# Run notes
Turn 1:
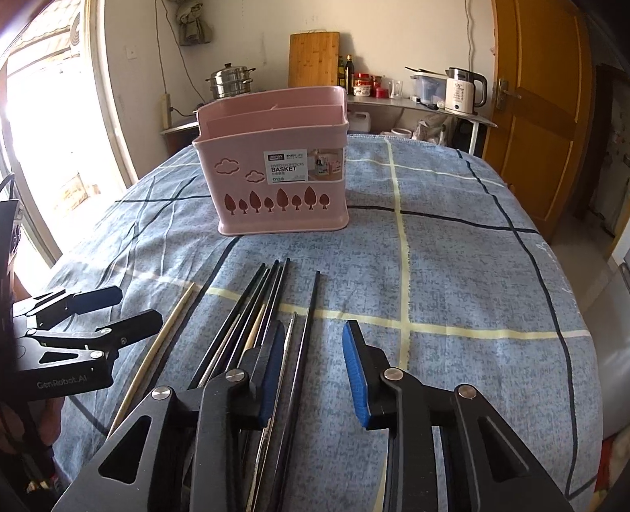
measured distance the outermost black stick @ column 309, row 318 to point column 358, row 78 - 58.9 inches
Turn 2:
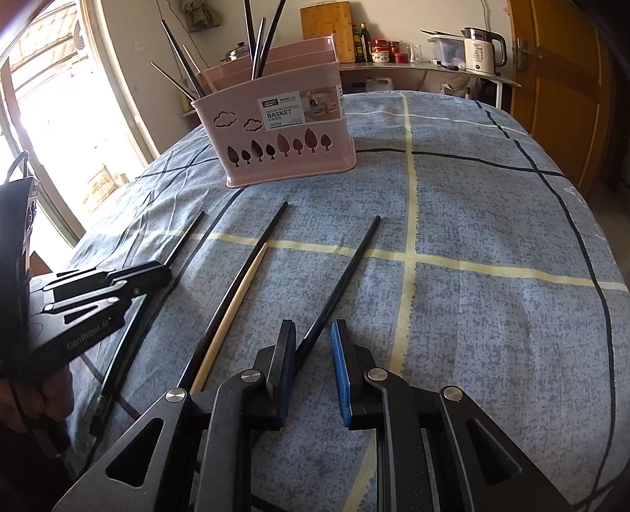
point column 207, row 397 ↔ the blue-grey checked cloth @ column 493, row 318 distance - 5.6 inches
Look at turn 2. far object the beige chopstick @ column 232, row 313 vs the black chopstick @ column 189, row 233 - The black chopstick
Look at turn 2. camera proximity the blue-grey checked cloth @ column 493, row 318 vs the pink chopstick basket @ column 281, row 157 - The blue-grey checked cloth
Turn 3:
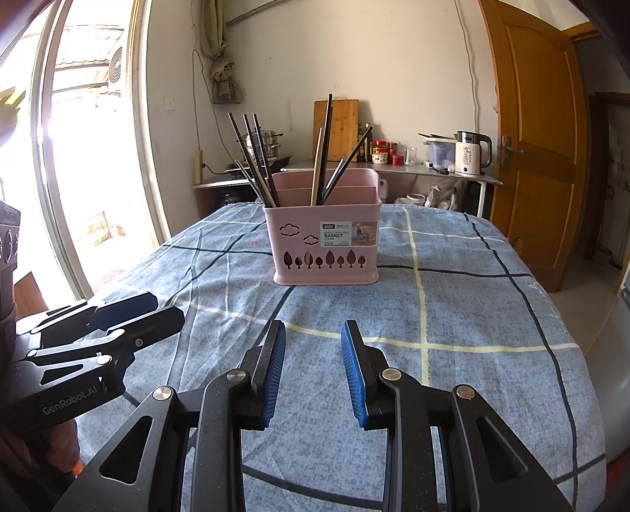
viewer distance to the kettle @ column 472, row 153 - 38.3 inches
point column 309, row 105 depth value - 59.2 inches
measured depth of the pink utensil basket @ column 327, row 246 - 12.3 inches
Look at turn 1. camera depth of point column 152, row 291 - 7.9 inches
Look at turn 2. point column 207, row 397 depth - 2.7 inches
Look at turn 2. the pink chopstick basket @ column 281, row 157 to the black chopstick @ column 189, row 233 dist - 4.7 inches
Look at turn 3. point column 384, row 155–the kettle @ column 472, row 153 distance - 22.4 inches
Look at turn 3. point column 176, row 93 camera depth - 44.3 inches
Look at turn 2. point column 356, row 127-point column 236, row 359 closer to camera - Point column 236, row 359
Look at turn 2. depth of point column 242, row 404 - 2.4 inches
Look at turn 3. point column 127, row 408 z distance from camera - 5.9 inches
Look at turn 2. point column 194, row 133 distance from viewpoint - 20.8 inches
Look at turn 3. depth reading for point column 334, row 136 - 59.2 inches
